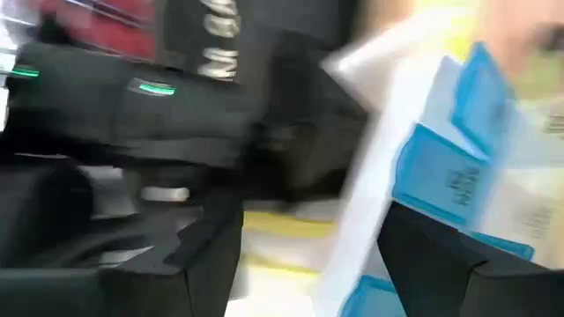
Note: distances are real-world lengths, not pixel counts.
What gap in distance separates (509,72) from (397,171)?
10.8 centimetres

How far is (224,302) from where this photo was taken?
0.082 m

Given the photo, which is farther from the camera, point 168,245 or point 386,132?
point 386,132

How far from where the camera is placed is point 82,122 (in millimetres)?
105

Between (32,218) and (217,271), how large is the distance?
74 mm

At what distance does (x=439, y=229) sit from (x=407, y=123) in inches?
1.40

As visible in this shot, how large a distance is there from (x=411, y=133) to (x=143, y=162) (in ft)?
0.326

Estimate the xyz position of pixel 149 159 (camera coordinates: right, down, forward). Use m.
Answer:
(-0.052, -0.001, 0.109)

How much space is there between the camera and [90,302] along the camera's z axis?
36 mm

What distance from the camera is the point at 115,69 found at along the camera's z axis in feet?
0.358

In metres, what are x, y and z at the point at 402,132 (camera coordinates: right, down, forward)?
(0.039, -0.010, 0.094)

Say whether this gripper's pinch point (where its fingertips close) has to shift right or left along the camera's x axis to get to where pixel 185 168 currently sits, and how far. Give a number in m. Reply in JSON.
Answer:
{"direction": "left", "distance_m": 0.049}

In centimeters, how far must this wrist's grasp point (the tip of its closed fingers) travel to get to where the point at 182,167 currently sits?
5.3

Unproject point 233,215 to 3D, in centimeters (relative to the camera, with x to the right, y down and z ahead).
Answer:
(-1.6, 1.7, 8.9)

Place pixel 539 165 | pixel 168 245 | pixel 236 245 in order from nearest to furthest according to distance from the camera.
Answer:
pixel 168 245 < pixel 236 245 < pixel 539 165

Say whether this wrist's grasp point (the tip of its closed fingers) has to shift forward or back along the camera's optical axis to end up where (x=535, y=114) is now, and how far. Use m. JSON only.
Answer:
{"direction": "forward", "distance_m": 0.028}

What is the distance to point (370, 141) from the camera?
0.100 m

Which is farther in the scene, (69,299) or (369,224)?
(369,224)

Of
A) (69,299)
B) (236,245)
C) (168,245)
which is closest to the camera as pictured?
(69,299)

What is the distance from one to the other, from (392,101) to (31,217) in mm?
131

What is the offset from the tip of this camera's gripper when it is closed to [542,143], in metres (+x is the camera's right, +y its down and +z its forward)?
(0.113, -0.028, 0.025)

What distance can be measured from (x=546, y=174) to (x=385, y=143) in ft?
0.320

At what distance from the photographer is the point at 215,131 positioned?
109 millimetres

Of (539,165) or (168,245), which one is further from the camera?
(539,165)

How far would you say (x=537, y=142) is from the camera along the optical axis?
0.136m

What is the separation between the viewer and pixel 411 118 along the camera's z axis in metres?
0.094

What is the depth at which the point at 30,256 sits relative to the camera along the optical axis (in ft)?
0.319
